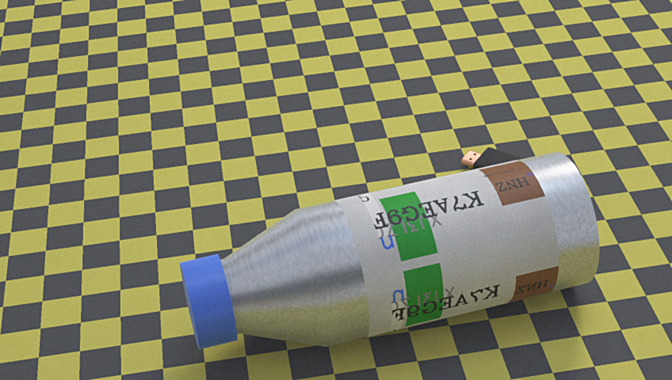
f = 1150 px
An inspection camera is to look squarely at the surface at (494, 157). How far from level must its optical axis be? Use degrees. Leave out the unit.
90
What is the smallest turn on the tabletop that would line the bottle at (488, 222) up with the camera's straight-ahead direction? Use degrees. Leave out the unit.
77
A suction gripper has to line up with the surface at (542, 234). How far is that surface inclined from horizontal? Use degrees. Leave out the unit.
55
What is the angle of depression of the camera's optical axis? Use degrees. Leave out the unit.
38
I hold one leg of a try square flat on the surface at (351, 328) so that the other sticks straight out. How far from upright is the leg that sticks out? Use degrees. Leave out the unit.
80
